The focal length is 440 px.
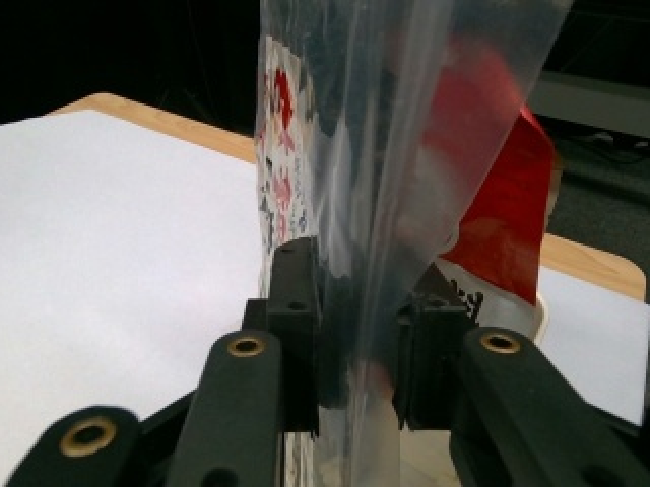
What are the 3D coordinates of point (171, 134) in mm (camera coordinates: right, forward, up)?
(-214, 607, 152)

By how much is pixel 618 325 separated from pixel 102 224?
473mm

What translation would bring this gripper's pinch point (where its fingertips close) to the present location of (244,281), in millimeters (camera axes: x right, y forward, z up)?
(-74, 268, -24)

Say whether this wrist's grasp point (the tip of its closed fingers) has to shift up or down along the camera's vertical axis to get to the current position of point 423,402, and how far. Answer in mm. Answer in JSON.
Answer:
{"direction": "down", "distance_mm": 21}

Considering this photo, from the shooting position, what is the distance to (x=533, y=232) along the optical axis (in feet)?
0.54

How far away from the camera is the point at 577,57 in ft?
5.24

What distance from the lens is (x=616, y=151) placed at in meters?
1.88

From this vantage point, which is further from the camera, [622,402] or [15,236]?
[15,236]

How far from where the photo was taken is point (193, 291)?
1.219 ft

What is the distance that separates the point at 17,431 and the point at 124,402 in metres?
0.07

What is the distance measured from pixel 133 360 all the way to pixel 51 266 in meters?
0.14

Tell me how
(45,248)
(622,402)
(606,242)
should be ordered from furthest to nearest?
(606,242)
(45,248)
(622,402)

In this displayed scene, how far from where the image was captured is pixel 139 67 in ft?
4.81

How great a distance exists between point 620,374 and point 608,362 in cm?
1.1

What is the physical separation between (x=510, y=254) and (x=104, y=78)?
1484mm

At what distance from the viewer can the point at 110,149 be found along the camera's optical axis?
21.47 inches

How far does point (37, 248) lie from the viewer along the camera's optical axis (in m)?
0.41

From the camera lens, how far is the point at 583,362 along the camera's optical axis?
13.13 inches

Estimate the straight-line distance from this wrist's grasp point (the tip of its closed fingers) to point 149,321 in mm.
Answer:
280

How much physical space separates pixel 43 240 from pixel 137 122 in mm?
282

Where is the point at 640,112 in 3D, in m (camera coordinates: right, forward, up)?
(1.003, 1.436, 0.417)

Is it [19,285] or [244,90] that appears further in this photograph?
[244,90]

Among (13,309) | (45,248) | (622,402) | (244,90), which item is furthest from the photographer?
(244,90)

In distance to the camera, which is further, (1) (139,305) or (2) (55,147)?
(2) (55,147)

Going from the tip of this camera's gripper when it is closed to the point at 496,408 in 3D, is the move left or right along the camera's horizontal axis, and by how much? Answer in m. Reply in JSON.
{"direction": "right", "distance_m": 0.019}

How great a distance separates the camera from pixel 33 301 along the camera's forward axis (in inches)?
14.09

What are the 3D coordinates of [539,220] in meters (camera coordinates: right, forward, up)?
(0.076, 0.160, 0.008)
